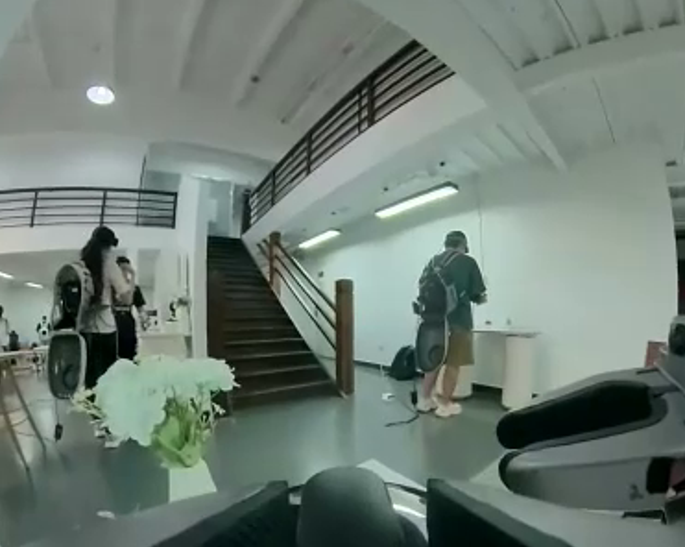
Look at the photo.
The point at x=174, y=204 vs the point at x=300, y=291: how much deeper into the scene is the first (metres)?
1.8 m.
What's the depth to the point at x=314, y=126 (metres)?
4.1 m.
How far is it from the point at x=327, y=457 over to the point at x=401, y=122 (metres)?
2.8 m.
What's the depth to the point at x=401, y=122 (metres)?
2.5 m.
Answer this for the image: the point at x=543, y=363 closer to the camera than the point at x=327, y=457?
No.
